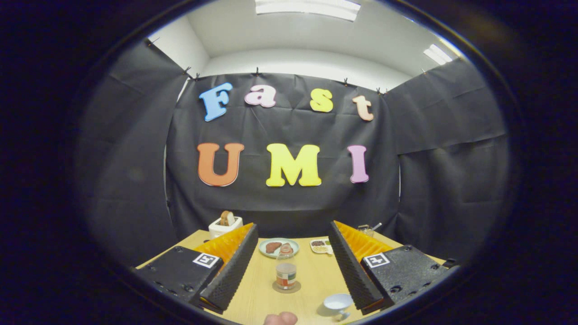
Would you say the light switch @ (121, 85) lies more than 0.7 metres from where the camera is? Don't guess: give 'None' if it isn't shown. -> None
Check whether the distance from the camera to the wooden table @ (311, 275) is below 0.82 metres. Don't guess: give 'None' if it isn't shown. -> yes
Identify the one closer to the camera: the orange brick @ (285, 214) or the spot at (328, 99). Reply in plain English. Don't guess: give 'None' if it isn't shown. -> None
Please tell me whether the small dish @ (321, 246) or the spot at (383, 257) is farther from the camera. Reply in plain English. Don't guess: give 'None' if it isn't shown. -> Of the small dish @ (321, 246) and the spot at (383, 257), the one farther from the camera is the small dish @ (321, 246).
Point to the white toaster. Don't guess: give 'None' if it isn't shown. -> (225, 224)
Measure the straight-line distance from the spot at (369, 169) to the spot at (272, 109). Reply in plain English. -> A string stretched from the spot at (369, 169) to the spot at (272, 109) would measure 0.862 metres.
